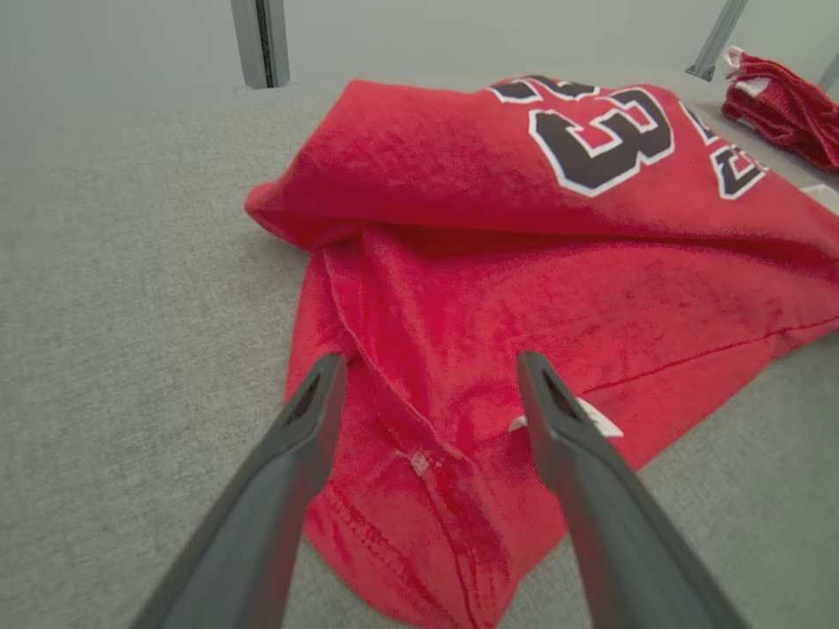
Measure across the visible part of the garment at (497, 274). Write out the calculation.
True size ~ 17.7 cm
Edges: (347, 87), (646, 461)
Size in the image = sqrt((646 - 347)**2 + (461 - 87)**2) = 479 px
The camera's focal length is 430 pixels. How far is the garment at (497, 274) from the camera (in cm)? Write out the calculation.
Depth = focal length * true size / size in the image = 430 * 17.7 / 479 = 15.9 cm
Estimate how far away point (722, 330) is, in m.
0.19
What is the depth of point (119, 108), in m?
0.28
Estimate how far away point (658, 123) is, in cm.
19.7
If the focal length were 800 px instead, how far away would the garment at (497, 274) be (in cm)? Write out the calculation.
Depth = focal length * true size / size in the image = 800 * 17.7 / 479 = 29.6 cm
